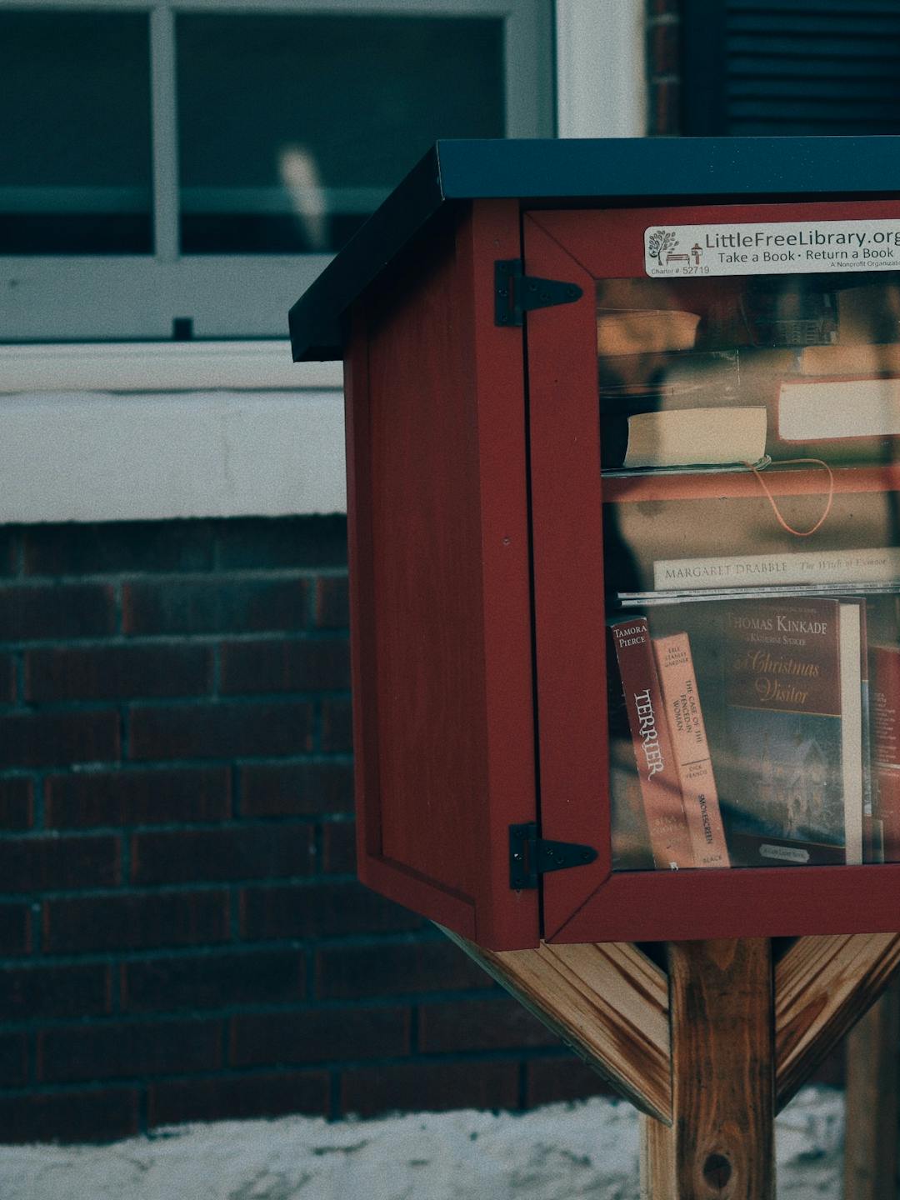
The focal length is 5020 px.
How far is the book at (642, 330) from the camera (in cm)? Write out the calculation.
Edges: (596, 334), (696, 330)
True span: about 7.4 cm
Span in the image = sqrt((696 - 596)^2 + (334 - 330)^2) = 100 px
Depth = focal length * true span / span in the image = 5020 * 7.4 / 100 = 371.5 cm
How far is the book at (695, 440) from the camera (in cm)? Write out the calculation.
Edges: (627, 439), (766, 434)
True span: about 10.3 cm
Span in the image = sqrt((766 - 627)^2 + (439 - 434)^2) = 139 px
Depth = focal length * true span / span in the image = 5020 * 10.3 / 139 = 372.0 cm
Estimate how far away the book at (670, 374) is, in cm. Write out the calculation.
Edges: (600, 383), (740, 376)
True span: about 10.4 cm
Span in the image = sqrt((740 - 600)^2 + (383 - 376)^2) = 140 px
Depth = focal length * true span / span in the image = 5020 * 10.4 / 140 = 372.9 cm
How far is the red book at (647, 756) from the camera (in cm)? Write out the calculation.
Edges: (630, 620), (676, 869)
True span: about 18.8 cm
Span in the image = sqrt((676 - 630)^2 + (869 - 620)^2) = 253 px
Depth = focal length * true span / span in the image = 5020 * 18.8 / 253 = 373.0 cm
